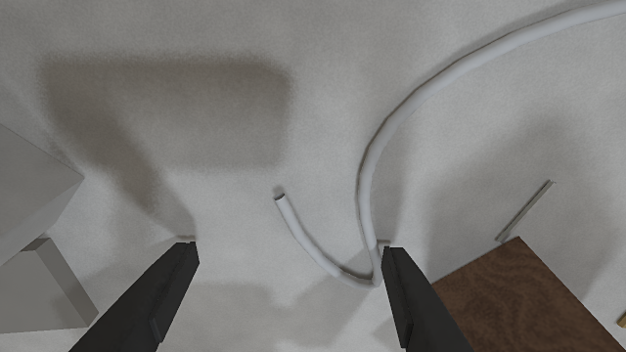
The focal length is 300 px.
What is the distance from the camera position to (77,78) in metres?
0.111

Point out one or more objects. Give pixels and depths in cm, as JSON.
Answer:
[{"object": "tile", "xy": [42, 291], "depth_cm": 14.9}]

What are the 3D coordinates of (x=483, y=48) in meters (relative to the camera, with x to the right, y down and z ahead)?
(0.057, -0.043, 0.102)

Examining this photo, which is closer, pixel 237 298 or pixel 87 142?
pixel 87 142

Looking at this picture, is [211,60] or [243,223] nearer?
[211,60]

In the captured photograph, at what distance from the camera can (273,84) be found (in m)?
0.111

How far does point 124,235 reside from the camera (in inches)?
5.67

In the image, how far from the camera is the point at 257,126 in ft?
0.390

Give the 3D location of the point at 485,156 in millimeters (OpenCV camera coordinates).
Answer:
(70, -8, 124)

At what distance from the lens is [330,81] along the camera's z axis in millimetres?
111

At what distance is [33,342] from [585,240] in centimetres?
30.6

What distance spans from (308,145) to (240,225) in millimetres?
51

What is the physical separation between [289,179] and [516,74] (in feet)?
0.308

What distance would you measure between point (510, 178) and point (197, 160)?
0.131 m

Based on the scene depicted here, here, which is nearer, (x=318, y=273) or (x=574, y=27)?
(x=574, y=27)

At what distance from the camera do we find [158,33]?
4.10 inches

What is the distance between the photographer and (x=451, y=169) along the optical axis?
0.126 metres

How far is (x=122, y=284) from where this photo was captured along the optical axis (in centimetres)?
15.9
